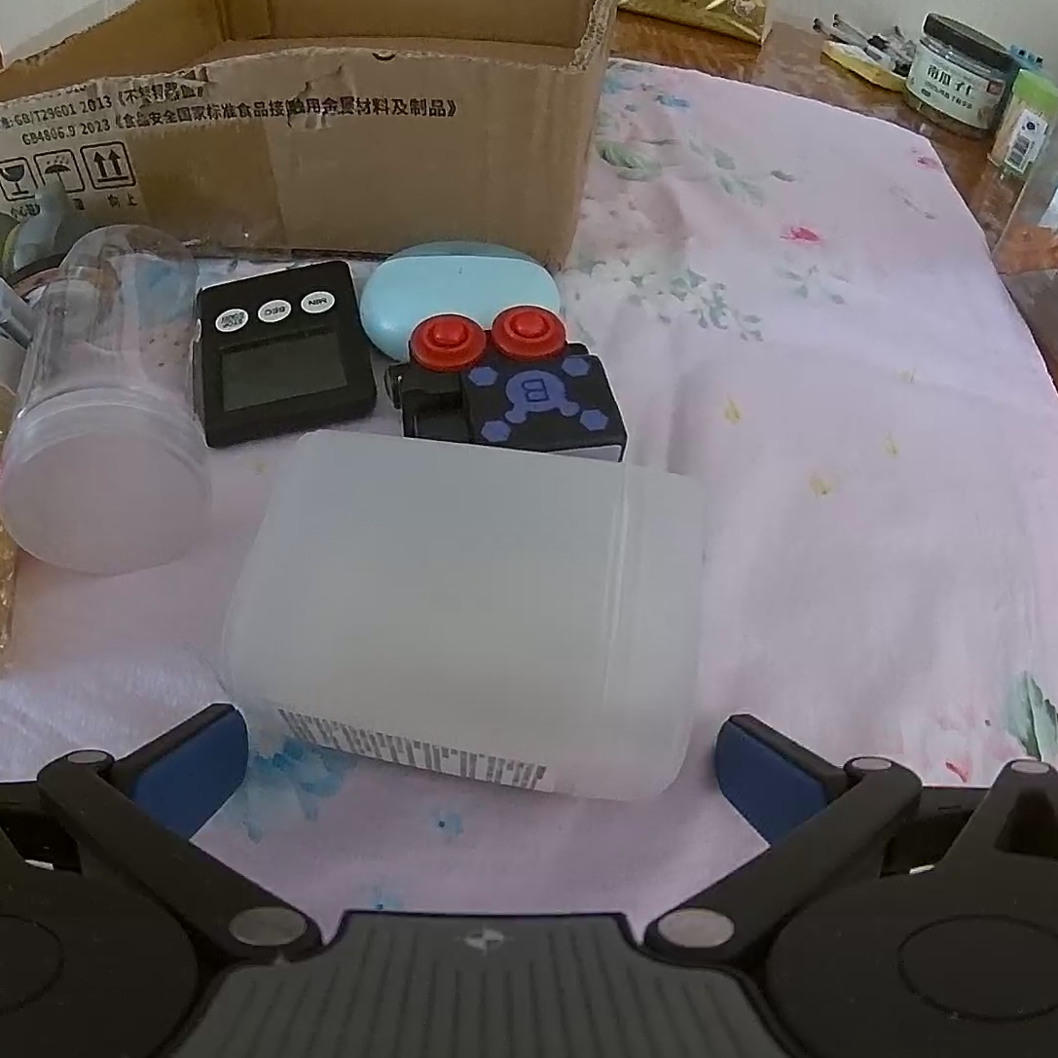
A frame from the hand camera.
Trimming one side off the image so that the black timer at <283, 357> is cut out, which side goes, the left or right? left
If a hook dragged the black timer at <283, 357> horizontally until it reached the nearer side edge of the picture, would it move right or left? left
